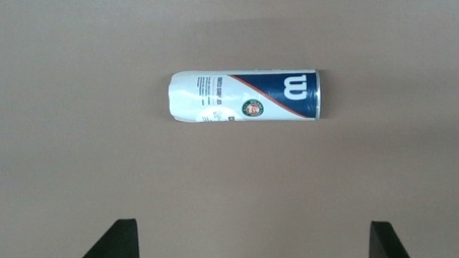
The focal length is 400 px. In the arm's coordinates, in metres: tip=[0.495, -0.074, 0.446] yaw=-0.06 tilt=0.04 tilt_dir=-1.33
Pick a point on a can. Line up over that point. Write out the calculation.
Can: at (273, 93)
Where the gripper would land: (268, 107)
Error right in the image ≈ 0.008 m
Error up in the image ≈ 0.019 m
Image right, in the arm's axes = (cos(yaw), sin(yaw)) = (cos(-0.06), sin(-0.06)) = (0.998, -0.060)
Image up, in the arm's axes = (-sin(yaw), cos(yaw)) = (0.060, 0.998)
Move = error right × image right + error up × image up = 0.008 × (0.998, -0.060) + 0.019 × (0.060, 0.998) = (0.009, 0.018) m
New position = tip + move = (0.495, -0.074) + (0.009, 0.018) = (0.504, -0.056) m
Distance to move = √(0.009² + 0.018²) = 0.02012 m
Lined up before moving (within 0.02 m)? 0.02012 ≥ 0.02, so no
